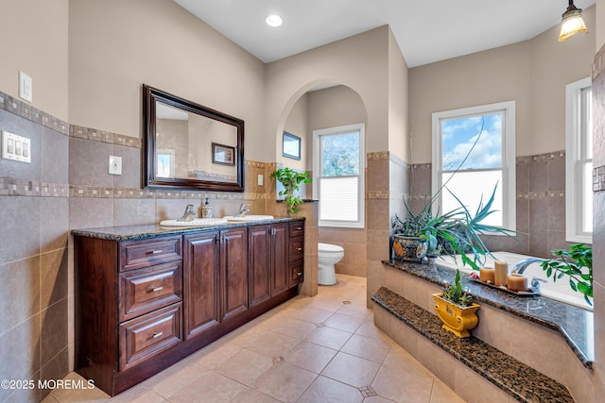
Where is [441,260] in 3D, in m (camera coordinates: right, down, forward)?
(1.32, 0.56, 2.58)

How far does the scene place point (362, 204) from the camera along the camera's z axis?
147 inches

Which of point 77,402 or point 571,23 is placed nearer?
point 77,402

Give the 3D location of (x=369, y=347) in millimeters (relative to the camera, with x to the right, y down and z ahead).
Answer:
(473, 1040, 1932)

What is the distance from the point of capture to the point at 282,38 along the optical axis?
2.78 m

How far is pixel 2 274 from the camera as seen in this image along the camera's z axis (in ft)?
3.86

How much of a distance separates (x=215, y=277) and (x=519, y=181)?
3.18 m

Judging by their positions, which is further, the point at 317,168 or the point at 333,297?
the point at 317,168

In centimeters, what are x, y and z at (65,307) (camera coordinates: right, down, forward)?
(-137, 61, 157)

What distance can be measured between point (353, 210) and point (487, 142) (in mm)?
1766

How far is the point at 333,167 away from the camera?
3992mm

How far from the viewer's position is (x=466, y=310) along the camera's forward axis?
161 centimetres

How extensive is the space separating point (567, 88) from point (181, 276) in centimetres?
364

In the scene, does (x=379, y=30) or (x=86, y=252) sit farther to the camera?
(x=379, y=30)

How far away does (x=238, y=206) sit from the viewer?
284 cm

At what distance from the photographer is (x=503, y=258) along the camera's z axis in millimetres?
2693

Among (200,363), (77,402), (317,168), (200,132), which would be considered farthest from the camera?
(317,168)

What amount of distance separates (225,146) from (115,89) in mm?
1002

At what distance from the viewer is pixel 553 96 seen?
8.65 ft

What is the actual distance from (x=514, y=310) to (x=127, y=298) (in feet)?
6.69

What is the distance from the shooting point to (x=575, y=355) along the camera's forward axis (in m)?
1.11

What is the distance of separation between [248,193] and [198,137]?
2.63ft

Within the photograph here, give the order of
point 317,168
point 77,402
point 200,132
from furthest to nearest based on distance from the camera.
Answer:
point 317,168 > point 200,132 > point 77,402
